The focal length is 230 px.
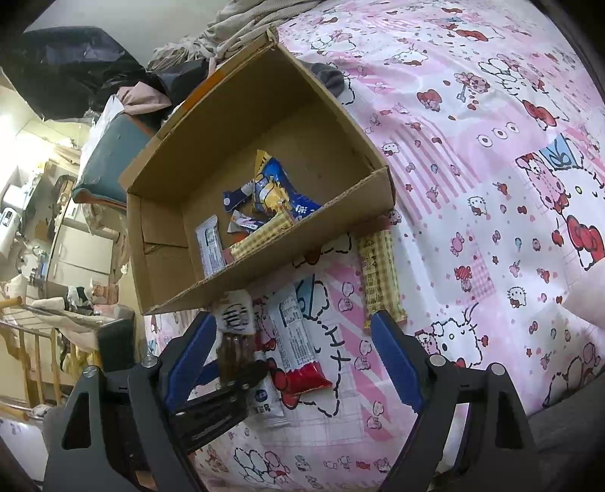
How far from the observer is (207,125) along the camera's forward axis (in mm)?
234

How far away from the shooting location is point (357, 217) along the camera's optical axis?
0.182 metres

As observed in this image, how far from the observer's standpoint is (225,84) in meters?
0.191

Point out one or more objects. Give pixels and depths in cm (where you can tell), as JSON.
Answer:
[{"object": "white rectangular packet", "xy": [210, 246], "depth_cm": 29.1}, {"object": "pink cartoon bedsheet", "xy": [492, 151]}, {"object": "long yellow checked wafer bar", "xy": [261, 237]}]

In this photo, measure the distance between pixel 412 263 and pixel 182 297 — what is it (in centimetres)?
20.6

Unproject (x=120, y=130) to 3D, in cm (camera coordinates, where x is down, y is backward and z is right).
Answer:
(-44.3, -58.8, -62.9)

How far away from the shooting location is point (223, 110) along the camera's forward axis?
223mm

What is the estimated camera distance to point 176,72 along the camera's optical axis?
2.131ft

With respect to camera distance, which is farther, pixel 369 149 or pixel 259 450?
pixel 259 450

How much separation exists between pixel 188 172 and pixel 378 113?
0.260 meters

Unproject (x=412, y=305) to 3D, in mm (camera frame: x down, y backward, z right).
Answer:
(43, -164, 95)

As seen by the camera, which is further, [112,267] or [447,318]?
[112,267]

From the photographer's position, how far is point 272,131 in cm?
27.7

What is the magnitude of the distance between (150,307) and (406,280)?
0.896 ft

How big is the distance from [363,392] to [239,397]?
0.102 meters

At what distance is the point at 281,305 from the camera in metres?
0.234

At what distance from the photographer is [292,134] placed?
0.863ft

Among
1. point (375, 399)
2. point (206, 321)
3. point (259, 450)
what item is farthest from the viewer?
point (259, 450)
